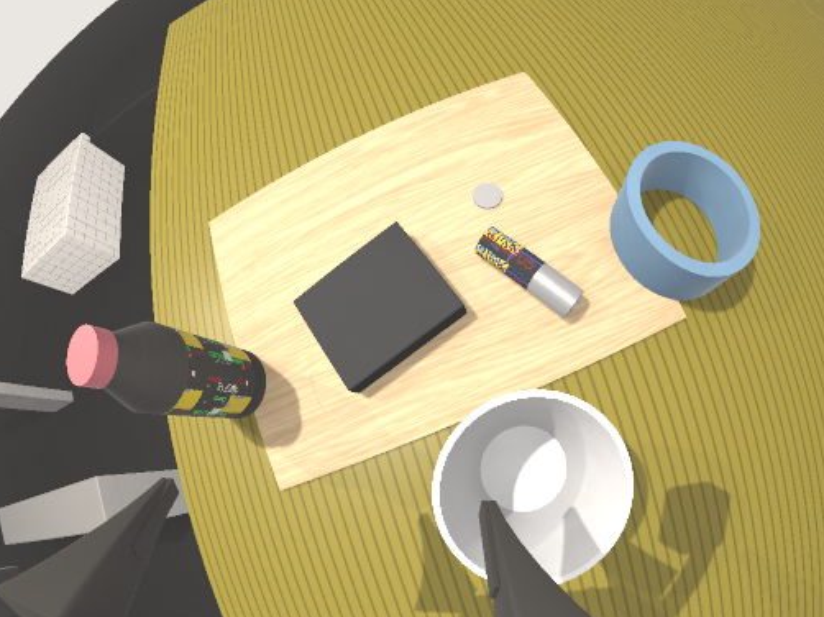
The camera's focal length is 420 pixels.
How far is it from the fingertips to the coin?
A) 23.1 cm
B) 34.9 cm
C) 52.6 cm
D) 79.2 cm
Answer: A
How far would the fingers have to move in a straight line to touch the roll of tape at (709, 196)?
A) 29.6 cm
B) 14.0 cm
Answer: A
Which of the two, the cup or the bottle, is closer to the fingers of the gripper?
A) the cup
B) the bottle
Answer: B
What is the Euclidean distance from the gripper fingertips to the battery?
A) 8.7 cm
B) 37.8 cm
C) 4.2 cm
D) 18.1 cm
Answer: D
